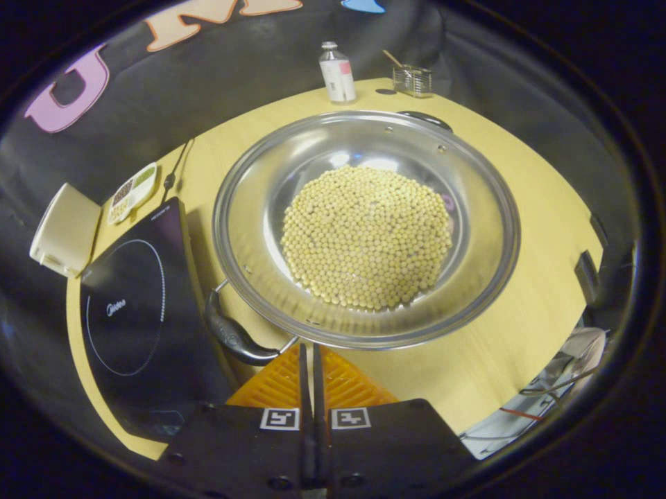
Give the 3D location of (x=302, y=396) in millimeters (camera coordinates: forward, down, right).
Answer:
(80, 76, -11)

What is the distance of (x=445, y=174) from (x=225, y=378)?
310 millimetres

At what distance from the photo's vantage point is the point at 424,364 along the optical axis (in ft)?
0.552

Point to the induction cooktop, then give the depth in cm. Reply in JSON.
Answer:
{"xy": [134, 312], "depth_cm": 15.7}

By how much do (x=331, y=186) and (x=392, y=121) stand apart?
118 millimetres

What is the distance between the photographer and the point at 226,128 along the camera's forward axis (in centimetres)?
40.5

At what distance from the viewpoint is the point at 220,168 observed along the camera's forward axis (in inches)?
13.02

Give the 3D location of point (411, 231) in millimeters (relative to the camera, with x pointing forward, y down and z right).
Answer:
(216, -20, 81)

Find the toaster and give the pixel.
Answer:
[65,232]

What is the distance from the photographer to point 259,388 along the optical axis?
0.083 m

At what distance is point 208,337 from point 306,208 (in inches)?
6.86

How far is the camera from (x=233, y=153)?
34.8 cm

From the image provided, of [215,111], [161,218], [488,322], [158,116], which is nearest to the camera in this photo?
[488,322]

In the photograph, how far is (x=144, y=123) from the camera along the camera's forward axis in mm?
288

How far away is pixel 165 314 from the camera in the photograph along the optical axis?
0.156 meters

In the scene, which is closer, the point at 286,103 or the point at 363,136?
the point at 363,136

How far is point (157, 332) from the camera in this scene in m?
0.147

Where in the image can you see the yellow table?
(513, 333)

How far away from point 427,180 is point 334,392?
0.246m

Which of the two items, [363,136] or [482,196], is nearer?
[482,196]
